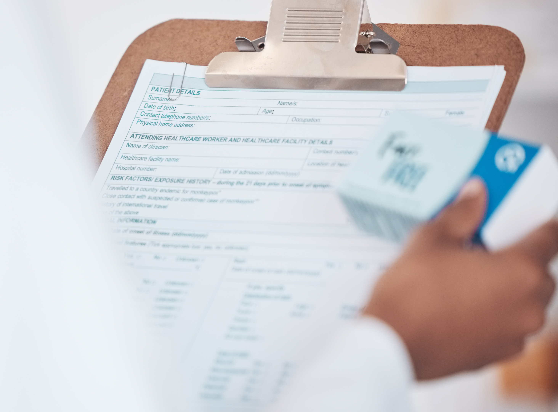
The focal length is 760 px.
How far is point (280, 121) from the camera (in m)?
0.417
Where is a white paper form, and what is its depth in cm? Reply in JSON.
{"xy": [252, 216], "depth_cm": 38.3}
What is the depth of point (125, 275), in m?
0.378
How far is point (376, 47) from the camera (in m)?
0.434
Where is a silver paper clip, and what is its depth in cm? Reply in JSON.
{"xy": [181, 84], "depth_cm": 44.9}
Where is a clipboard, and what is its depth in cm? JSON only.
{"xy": [224, 35], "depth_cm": 47.4}
